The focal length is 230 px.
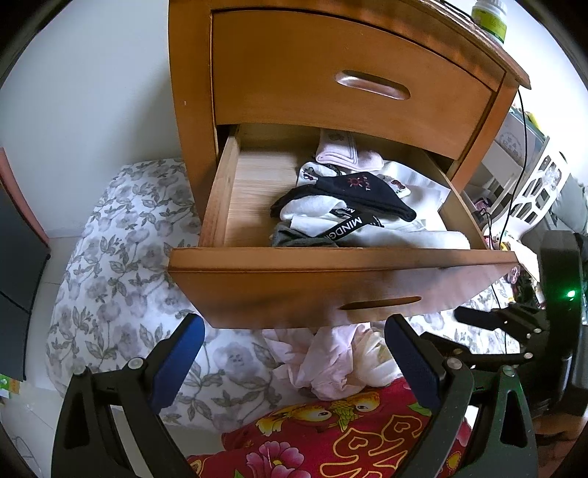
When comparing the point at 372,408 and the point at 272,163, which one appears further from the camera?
the point at 272,163

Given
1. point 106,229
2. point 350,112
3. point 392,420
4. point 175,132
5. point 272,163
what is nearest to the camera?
point 392,420

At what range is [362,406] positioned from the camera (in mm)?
230

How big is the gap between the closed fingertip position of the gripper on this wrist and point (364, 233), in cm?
9.5

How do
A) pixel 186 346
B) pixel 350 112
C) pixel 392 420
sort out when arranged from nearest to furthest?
pixel 186 346 → pixel 392 420 → pixel 350 112

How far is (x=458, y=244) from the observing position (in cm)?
18.0

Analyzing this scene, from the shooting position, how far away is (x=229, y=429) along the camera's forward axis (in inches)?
10.59

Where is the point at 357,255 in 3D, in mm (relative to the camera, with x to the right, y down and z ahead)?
(44, 3, 149)

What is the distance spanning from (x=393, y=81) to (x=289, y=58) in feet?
0.41

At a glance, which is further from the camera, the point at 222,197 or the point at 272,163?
the point at 272,163

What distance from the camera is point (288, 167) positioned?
0.35 m

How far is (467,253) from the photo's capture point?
0.17 meters

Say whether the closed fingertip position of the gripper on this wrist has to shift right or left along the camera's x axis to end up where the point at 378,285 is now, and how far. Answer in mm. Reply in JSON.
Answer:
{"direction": "right", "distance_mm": 68}

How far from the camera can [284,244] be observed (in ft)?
0.64

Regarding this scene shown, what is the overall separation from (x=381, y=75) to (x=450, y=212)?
0.23 m

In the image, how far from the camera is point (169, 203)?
0.51m

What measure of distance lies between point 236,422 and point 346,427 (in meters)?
0.19

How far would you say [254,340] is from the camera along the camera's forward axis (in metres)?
0.36

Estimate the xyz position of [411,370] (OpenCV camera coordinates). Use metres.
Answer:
(0.051, 0.052, 0.078)

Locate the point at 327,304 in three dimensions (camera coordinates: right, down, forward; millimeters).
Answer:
(31, 48, 197)

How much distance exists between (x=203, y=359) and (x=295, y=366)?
15.5cm

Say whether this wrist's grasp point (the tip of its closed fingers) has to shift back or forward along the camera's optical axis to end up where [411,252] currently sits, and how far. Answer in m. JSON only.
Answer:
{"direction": "forward", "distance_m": 0.025}

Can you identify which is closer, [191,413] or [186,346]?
[186,346]

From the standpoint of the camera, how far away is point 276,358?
13.59 inches

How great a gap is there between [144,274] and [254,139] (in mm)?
346

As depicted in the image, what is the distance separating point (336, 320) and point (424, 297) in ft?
0.34

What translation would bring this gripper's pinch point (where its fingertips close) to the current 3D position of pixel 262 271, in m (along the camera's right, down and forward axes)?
(-0.019, -0.023, 0.008)
